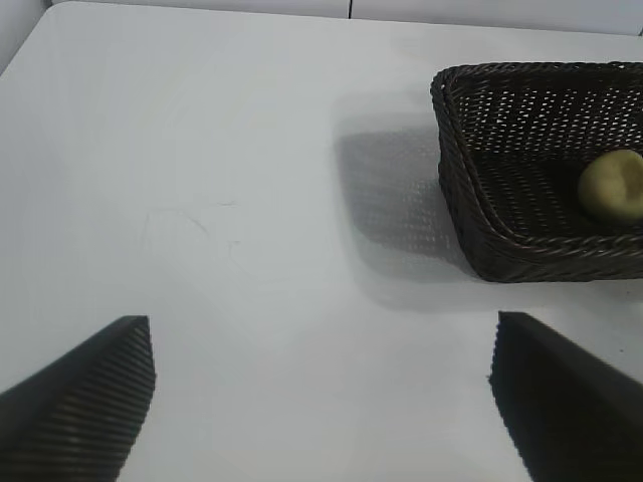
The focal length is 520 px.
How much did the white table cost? I can't tell the table's price from a photo.
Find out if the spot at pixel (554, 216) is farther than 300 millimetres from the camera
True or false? True
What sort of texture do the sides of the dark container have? Its sides have a woven, wicker-like texture with small gaps.
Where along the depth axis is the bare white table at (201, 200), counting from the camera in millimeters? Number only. 468
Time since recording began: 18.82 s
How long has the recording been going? 18.82 s
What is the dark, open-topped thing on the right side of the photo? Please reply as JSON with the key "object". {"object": "basket"}
